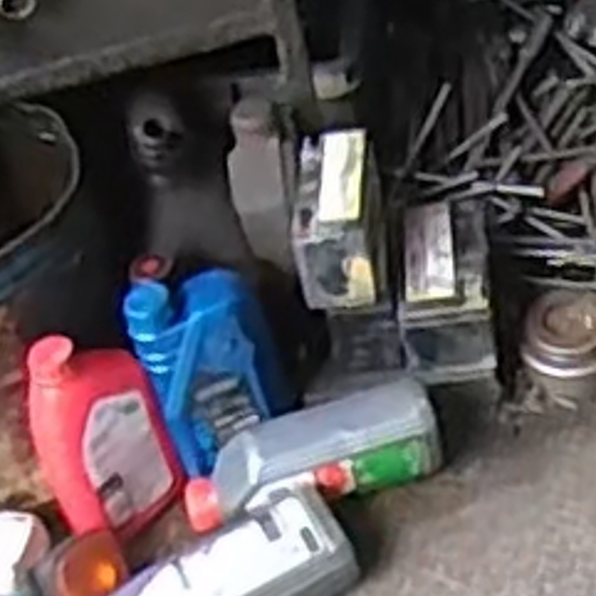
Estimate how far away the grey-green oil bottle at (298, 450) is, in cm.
135.7
